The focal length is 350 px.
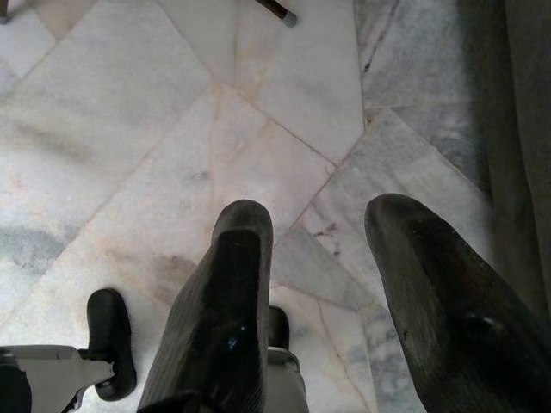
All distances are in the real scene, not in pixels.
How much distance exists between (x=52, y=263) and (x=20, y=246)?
0.075 metres

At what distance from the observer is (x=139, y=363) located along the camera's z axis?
62.4 centimetres

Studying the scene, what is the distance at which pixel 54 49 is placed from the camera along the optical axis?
721mm

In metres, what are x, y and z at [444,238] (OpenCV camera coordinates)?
(0.034, 0.007, 0.070)

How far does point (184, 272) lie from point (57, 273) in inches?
9.43

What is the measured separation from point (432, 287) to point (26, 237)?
0.787m

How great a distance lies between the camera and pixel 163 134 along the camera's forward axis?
2.254 ft

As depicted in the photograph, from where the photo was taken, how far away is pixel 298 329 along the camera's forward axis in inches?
25.12

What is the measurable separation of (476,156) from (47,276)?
0.846m

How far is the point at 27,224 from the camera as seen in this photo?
2.193ft

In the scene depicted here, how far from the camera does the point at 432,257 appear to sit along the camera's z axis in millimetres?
66

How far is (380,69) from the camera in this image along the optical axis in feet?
2.297

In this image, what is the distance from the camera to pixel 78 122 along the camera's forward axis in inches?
27.42

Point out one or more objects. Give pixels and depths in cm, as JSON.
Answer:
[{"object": "tiled floor", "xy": [129, 129], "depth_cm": 69.1}]

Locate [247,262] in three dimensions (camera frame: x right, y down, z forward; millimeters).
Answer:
(-6, 11, 68)
